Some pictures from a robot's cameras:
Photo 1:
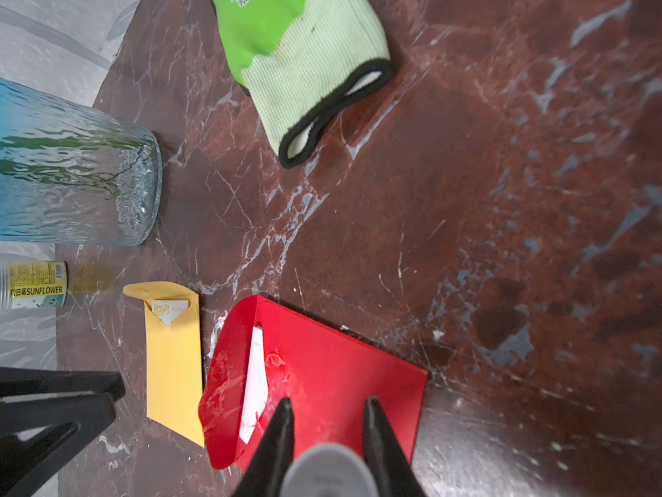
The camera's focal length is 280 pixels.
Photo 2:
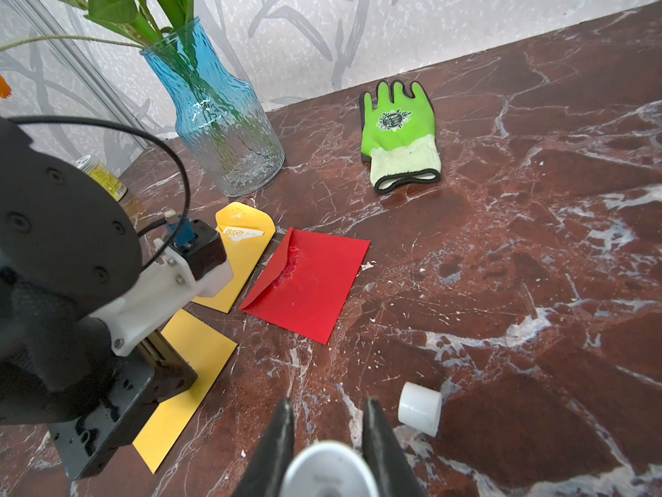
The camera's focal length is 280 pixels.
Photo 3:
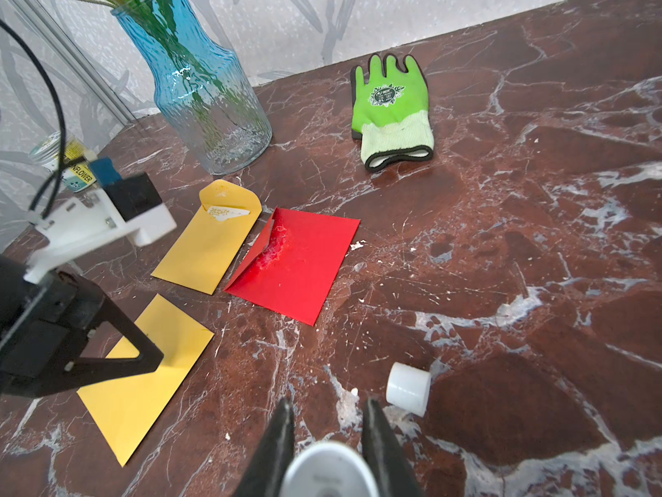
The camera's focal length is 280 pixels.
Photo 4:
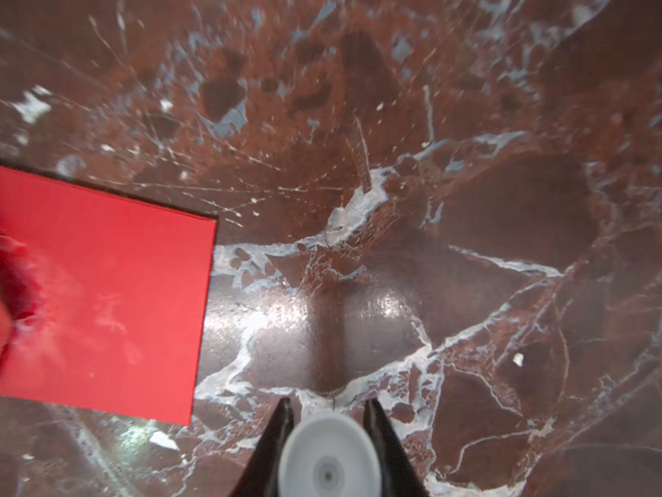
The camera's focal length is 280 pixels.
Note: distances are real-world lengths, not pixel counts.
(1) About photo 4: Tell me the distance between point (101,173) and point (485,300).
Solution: 181 mm
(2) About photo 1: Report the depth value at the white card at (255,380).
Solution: 177 mm
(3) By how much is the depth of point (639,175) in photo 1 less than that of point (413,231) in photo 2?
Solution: 200 mm
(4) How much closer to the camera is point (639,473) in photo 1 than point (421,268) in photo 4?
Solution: 50 mm
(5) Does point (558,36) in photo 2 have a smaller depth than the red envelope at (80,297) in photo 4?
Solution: no
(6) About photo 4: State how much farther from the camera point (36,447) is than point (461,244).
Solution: 23 mm
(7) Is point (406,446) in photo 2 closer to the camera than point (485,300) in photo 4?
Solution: no
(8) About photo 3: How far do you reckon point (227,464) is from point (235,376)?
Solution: 56 mm
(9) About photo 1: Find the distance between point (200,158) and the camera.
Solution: 237 mm
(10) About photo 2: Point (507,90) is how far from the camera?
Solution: 371 mm
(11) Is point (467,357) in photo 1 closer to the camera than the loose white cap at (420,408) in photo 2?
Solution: yes
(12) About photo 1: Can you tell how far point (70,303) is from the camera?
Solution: 488 mm
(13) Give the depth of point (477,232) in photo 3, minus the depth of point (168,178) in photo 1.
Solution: -36 mm
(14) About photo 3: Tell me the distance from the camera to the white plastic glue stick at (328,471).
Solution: 65 mm
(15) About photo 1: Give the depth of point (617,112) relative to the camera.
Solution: 88 mm
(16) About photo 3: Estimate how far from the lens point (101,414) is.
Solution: 248 mm
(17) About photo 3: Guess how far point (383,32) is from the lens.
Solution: 504 mm
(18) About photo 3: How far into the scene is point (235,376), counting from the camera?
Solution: 230 mm
